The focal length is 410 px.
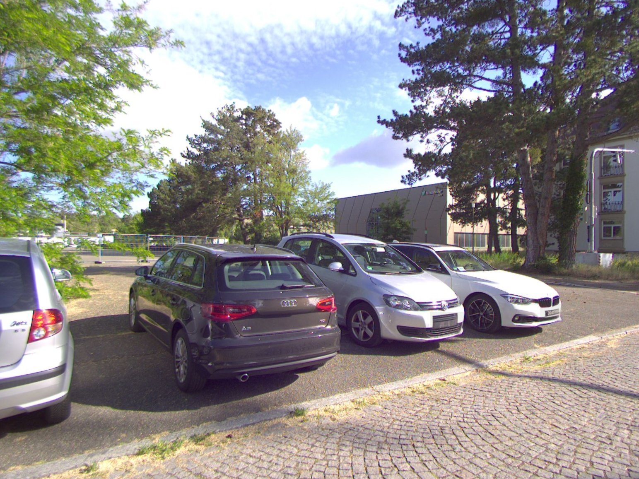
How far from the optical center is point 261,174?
44.1 meters

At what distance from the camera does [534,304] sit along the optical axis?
22.8 ft

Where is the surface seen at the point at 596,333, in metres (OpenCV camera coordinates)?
(4.93, 1.62, 7.42)

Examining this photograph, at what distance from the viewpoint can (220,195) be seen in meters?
47.7

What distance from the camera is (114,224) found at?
36.5 ft

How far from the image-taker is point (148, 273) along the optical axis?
5541 millimetres

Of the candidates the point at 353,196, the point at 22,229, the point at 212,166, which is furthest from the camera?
the point at 353,196

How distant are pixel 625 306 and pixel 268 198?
4069 centimetres

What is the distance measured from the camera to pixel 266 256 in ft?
14.4

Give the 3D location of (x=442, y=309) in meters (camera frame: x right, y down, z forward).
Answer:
(1.73, 0.96, 5.85)

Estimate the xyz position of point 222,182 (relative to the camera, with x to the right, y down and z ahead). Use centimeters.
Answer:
(-1144, -645, 4771)

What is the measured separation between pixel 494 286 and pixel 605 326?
8.73 ft

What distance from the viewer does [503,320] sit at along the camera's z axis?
6938 millimetres

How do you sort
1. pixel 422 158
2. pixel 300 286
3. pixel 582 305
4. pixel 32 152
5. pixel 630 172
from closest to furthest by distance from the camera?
pixel 300 286 < pixel 32 152 < pixel 582 305 < pixel 422 158 < pixel 630 172

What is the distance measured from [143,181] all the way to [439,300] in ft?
38.0

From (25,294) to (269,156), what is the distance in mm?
50286

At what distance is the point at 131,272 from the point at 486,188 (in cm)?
3682

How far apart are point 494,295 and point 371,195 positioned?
6590cm

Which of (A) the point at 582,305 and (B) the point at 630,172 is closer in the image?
(A) the point at 582,305

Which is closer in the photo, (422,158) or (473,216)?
(422,158)

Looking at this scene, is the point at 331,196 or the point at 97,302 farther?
the point at 331,196

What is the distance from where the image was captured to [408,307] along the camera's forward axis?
5658 mm

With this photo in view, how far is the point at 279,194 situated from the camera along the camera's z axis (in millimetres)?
43285
